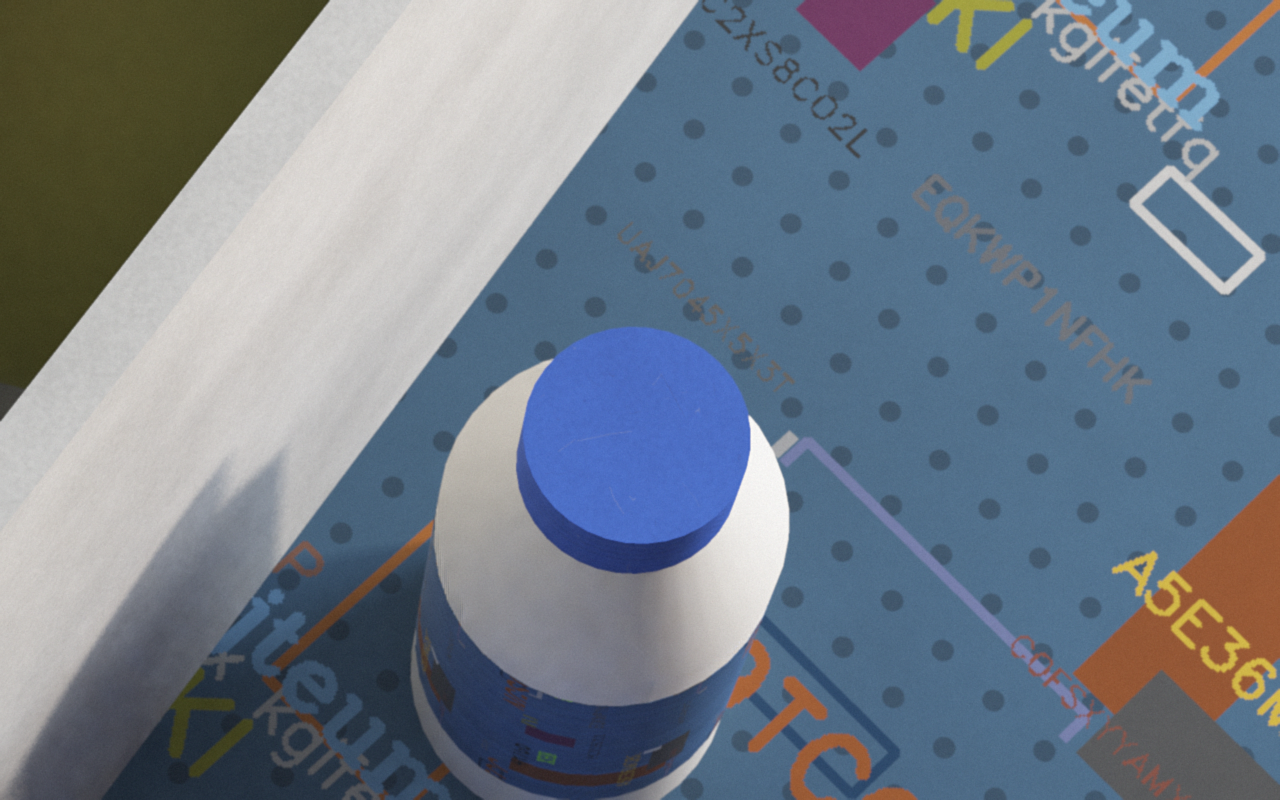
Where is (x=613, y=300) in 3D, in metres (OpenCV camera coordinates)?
(-0.004, -0.016, 0.745)

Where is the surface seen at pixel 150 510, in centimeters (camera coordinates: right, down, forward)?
(-6.3, 1.4, 61.5)

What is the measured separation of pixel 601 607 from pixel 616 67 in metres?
0.126

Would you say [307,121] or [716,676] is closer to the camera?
[307,121]

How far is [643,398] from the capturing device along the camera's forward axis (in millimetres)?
623

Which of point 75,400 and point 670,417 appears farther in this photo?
point 670,417

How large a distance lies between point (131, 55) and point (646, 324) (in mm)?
116

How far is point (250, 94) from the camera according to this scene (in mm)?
668

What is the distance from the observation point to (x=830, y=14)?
76.5cm

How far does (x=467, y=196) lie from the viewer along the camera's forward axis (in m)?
0.684

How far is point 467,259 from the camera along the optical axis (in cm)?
71.5

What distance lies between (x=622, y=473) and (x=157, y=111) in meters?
0.092

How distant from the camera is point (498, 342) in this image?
2.430 feet

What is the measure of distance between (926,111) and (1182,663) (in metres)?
0.099

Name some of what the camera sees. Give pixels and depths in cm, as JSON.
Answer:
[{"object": "bottle", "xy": [596, 572], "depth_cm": 63.0}]

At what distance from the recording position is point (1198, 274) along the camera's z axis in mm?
756

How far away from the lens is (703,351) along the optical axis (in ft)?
2.052

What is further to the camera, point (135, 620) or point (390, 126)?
point (135, 620)
